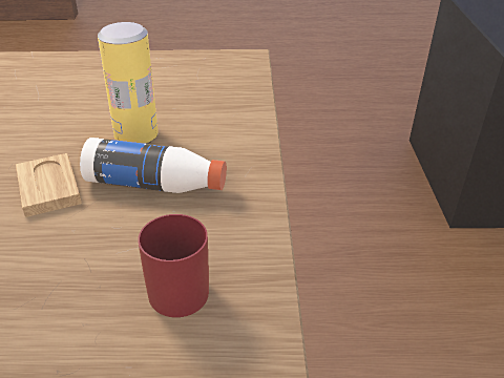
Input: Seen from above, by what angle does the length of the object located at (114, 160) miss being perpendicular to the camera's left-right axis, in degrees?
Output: 80
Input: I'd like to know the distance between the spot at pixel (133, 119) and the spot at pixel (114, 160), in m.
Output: 0.081
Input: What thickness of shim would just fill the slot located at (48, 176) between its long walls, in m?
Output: 0.028
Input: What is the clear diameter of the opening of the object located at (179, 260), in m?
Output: 0.052
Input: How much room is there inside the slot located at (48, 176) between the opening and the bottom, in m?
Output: 0.003
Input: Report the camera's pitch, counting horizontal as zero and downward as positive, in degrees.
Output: 38
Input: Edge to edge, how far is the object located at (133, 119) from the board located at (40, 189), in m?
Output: 0.061
